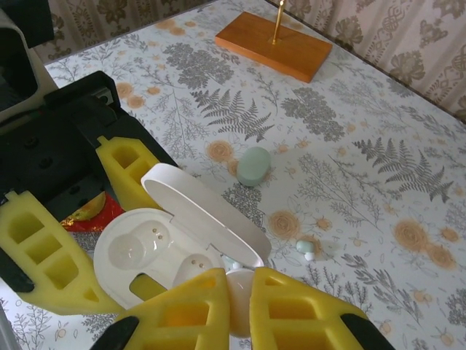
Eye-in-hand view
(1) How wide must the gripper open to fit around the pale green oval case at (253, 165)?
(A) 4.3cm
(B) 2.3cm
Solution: (A)
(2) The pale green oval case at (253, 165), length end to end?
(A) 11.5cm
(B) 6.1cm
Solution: (B)
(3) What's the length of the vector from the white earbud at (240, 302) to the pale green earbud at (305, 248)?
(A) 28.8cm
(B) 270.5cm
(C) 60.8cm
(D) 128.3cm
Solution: (A)
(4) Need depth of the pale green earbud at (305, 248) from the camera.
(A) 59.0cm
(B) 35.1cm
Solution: (B)
